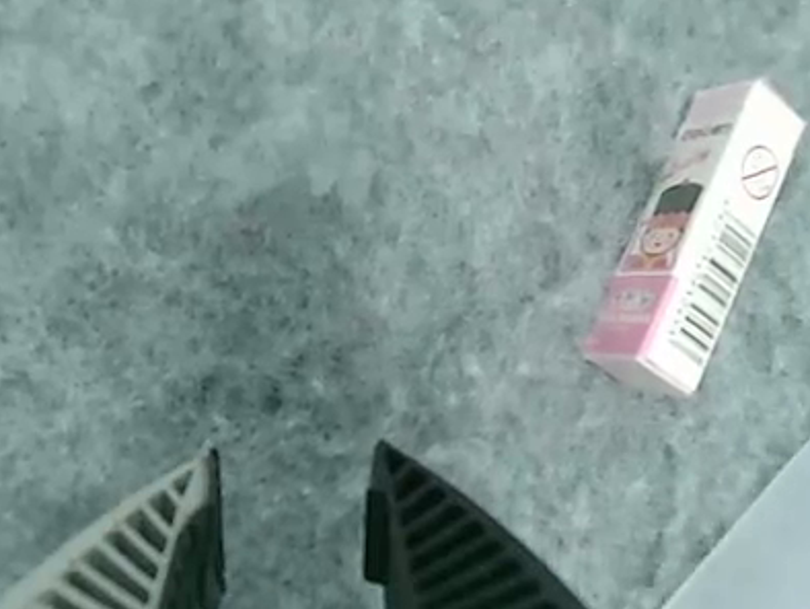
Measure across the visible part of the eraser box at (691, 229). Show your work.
Actual size ≈ 2.4 cm
Edge pixels: (645, 210), (751, 254)
Size in the image = √((751 - 645)² + (254 - 210)²) = 115 px
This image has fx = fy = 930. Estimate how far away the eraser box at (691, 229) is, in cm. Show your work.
Distance from the camera = focal length · actual size / size in the image = 930 · 2.4 / 115 = 19.4 cm
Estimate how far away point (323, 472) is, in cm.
17.3
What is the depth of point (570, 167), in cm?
20.2
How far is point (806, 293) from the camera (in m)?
0.237
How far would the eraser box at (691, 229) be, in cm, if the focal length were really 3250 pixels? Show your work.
Distance from the camera = focal length · actual size / size in the image = 3250 · 2.4 / 115 = 67.8 cm
